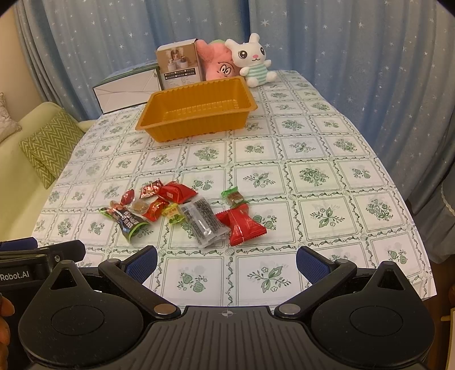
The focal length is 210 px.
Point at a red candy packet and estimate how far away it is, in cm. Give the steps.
Position in the image: (155, 208)
Endpoints: (148, 219), (163, 199)
Size in the image = √((163 − 148)² + (219 − 199)²) = 25 px
Physical size ≈ 4.2 cm
Depth = focal length × physical size ÷ size in the image = 210 × 4.2 ÷ 25 = 35.3 cm
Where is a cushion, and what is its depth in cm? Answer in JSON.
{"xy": [48, 149], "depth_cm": 93.0}
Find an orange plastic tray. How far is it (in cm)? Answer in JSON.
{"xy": [206, 107], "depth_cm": 56.6}
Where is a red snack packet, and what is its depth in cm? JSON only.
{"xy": [245, 229], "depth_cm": 27.7}
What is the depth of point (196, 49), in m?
0.573
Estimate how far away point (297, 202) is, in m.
0.328
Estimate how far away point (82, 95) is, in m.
1.091
